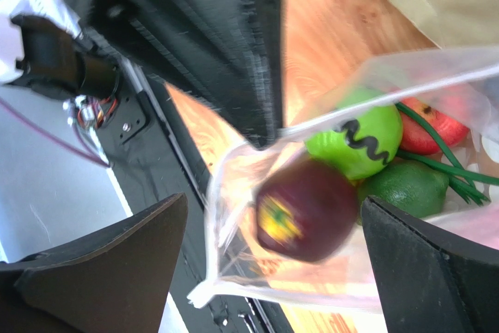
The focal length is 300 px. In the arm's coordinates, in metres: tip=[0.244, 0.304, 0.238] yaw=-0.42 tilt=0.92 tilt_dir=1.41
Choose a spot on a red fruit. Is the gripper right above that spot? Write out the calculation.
Red fruit: at (417, 142)
Going straight down, the gripper lands at: (301, 189)
Gap right in the picture ~ 0.086 m
Gap up in the picture ~ 0.036 m
Picture right, in the arm's axes = (cos(yaw), sin(yaw)) = (cos(-0.42), sin(-0.42)) = (0.913, -0.408)
Picture up, in the arm's axes = (-sin(yaw), cos(yaw)) = (0.408, 0.913)
Move = gap right * picture right + gap up * picture up = 0.086 * (0.913, -0.408) + 0.036 * (0.408, 0.913) = (0.093, -0.002) m
New position = tip + move = (0.244, 0.304) + (0.093, -0.002) = (0.337, 0.302) m
Length of the move = sqrt(0.093**2 + (-0.002)**2) = 0.093 m
Lined up (within 0.02 m)? 0.093 >= 0.02, so no
